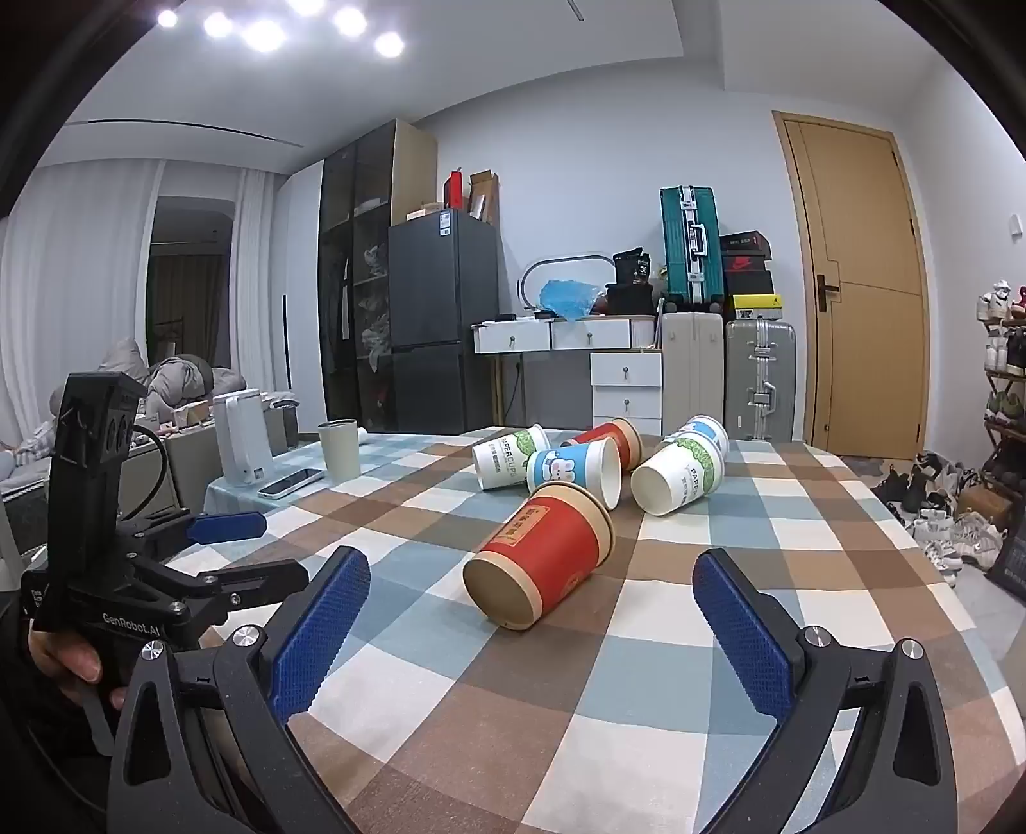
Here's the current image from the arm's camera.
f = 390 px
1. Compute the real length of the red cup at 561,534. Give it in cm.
~10.5 cm
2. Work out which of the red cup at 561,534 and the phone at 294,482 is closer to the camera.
the red cup
